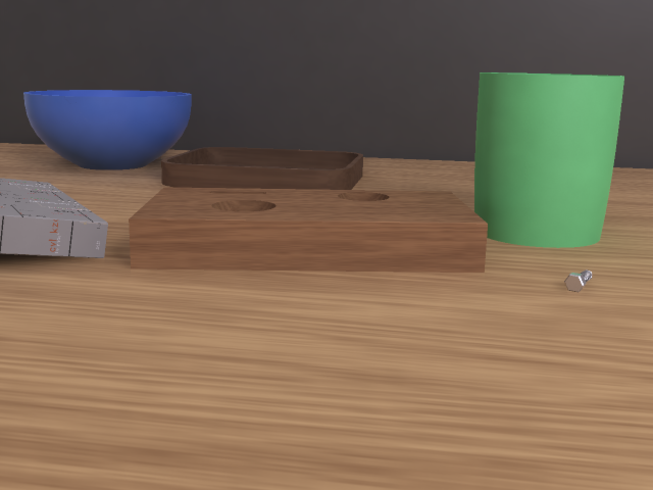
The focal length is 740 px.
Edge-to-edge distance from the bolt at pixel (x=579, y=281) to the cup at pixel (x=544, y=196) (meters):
0.081 m
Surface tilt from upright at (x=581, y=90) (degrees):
0°
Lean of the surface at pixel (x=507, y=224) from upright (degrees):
5°
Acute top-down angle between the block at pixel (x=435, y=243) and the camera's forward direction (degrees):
88°
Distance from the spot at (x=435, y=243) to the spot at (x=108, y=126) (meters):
0.442 m
